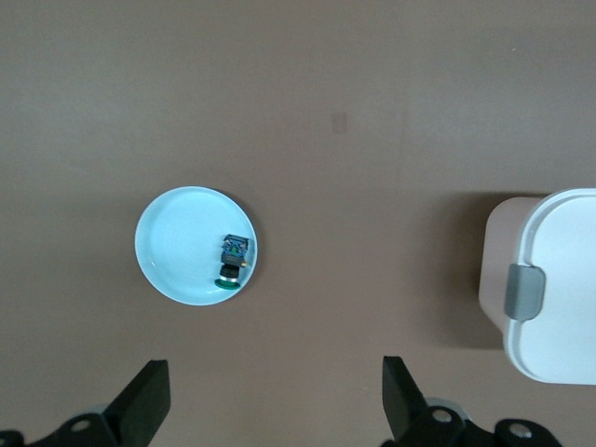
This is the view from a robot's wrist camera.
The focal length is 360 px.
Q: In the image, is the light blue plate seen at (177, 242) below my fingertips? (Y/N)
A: N
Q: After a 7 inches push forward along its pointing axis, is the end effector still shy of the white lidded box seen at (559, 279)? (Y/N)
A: Y
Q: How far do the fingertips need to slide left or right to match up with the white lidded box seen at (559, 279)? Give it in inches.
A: 11.8 to the right
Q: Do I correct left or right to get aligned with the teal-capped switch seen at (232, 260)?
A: left
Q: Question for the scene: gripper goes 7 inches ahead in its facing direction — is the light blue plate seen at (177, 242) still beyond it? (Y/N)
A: Y
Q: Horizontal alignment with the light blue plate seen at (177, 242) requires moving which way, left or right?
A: left
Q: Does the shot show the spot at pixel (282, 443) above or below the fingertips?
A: below
